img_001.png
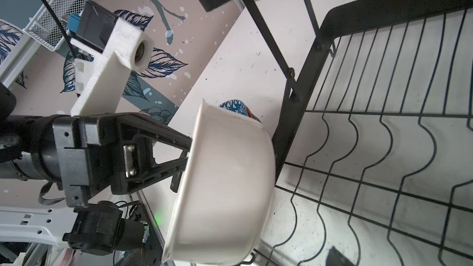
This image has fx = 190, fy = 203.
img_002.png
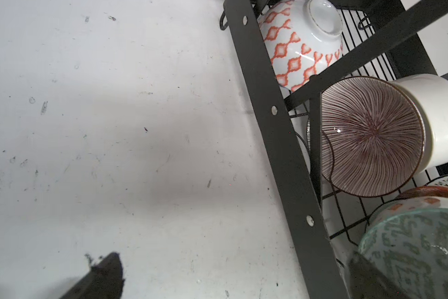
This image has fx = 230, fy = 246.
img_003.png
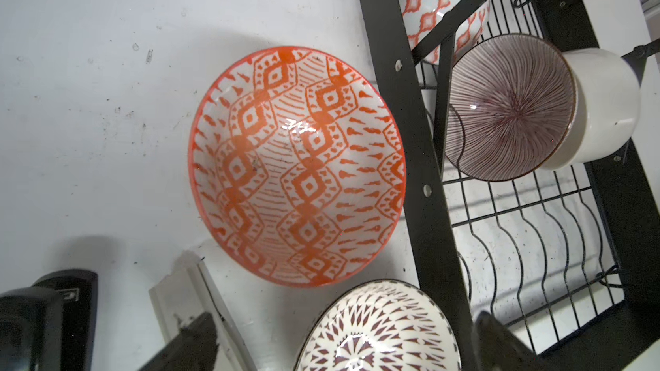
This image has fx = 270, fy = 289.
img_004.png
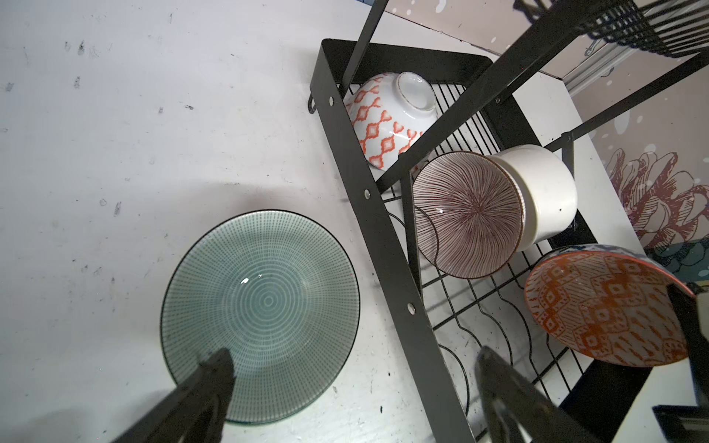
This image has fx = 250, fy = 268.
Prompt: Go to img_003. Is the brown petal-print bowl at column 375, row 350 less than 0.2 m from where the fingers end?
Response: yes

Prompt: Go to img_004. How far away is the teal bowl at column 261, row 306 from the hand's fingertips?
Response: approximately 0.115 m

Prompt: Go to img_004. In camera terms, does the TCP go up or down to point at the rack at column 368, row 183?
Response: up

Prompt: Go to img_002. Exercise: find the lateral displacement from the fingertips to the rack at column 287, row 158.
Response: right 0.051 m

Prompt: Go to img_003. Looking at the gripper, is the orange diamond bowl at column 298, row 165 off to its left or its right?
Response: left

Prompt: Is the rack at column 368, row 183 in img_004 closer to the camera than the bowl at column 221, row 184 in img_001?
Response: no

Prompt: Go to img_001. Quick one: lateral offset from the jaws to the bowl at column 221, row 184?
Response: left 0.005 m

